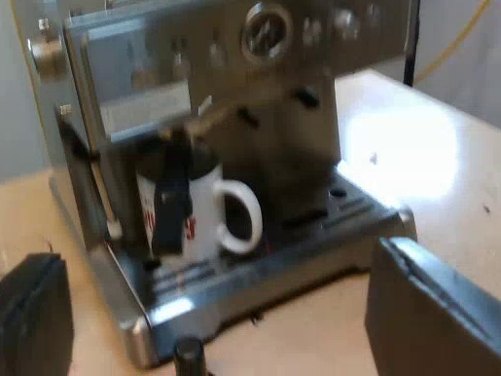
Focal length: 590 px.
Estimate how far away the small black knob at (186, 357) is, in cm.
47.2
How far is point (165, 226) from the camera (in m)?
0.40
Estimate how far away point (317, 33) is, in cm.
47.5
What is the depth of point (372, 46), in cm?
50.6
